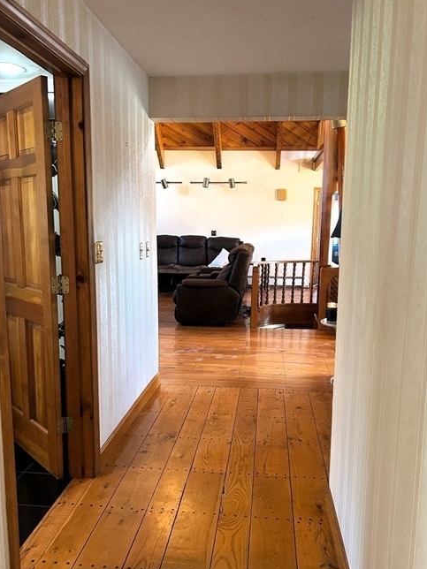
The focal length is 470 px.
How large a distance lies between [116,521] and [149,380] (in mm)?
1555

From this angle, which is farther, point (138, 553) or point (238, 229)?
point (238, 229)

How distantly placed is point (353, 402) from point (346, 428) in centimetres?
18

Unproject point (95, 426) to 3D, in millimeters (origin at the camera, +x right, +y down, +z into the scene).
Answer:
(-620, 749, 2437)

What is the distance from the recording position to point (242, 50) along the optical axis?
2851mm

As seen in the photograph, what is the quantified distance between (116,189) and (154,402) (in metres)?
1.63

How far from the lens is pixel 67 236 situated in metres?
2.33

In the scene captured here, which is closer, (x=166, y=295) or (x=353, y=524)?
(x=353, y=524)

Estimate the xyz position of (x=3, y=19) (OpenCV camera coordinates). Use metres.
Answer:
(-0.71, -0.90, 1.63)

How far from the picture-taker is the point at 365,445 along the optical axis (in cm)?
148

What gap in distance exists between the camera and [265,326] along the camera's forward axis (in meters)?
7.05

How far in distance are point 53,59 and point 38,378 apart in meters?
1.56

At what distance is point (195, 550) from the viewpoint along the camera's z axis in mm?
1876

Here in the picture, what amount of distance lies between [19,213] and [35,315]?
54 cm

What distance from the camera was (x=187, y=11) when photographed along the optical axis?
7.57ft

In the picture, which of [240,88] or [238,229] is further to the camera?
[238,229]

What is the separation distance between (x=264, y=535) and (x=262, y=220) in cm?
911

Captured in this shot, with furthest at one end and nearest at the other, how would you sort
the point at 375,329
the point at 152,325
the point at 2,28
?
the point at 152,325 → the point at 2,28 → the point at 375,329

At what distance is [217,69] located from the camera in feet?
10.6

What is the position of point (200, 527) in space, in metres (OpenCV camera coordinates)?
(-0.06, 1.08, 2.02)

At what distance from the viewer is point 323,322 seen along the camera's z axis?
400cm

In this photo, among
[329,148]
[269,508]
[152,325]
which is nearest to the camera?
[269,508]

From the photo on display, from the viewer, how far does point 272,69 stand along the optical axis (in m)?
3.21
